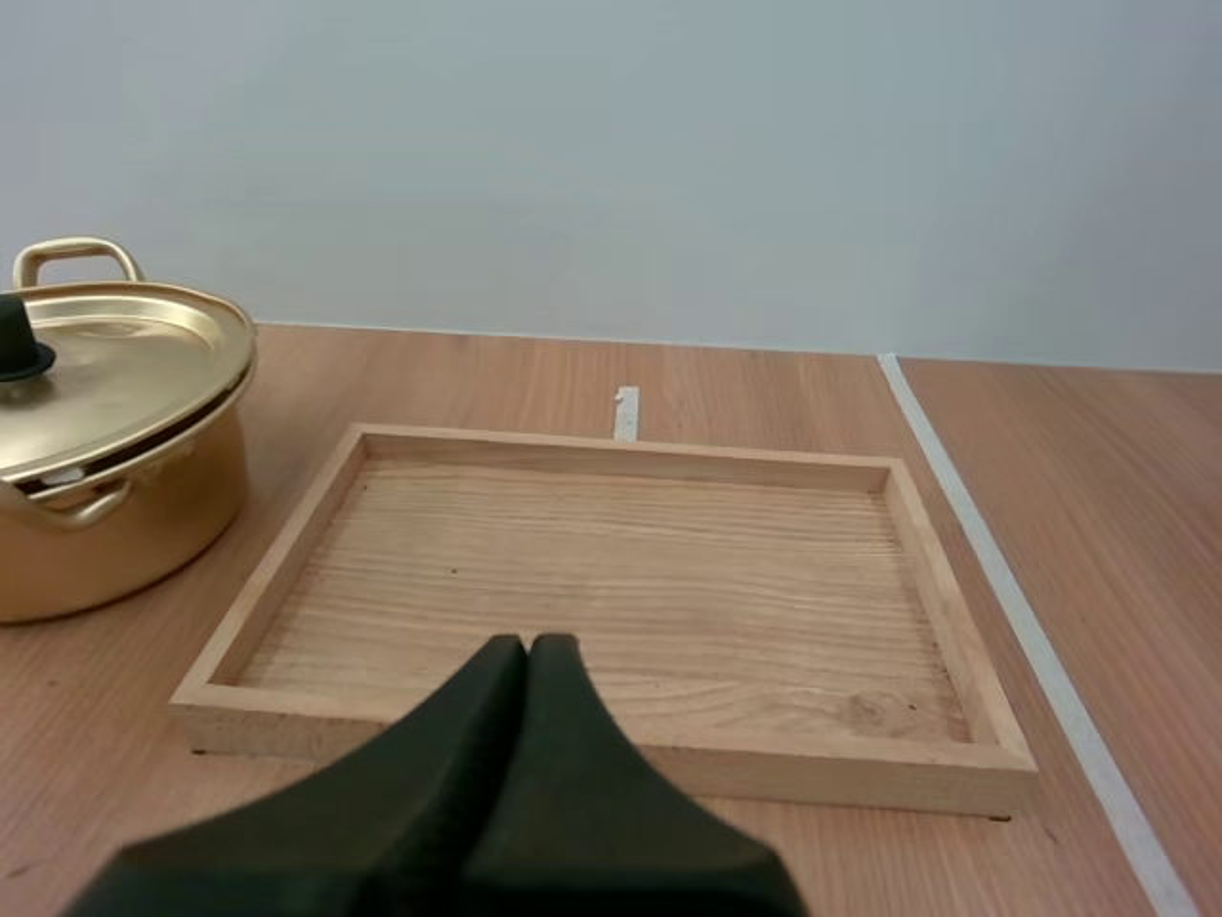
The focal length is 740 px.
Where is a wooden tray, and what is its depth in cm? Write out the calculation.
Position in the image: (766, 610)
Edge pixels: (245, 588), (980, 640)
Size in the image = √((980 − 245)² + (640 − 588)²) = 737 px
Physical size ≈ 25.8 cm
Depth = focal length × physical size ÷ size in the image = 740 × 25.8 ÷ 737 = 25.9 cm
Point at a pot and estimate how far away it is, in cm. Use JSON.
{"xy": [125, 373], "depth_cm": 28.6}
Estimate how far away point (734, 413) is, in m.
0.413
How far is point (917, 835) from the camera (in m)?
0.220
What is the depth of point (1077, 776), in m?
0.238
